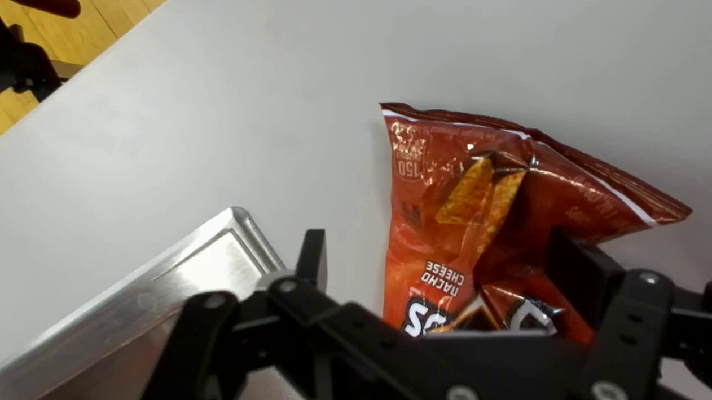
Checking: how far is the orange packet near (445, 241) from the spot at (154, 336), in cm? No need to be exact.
20cm.

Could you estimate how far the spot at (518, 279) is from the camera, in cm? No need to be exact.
19cm.

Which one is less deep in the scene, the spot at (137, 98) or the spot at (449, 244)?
The spot at (449, 244).

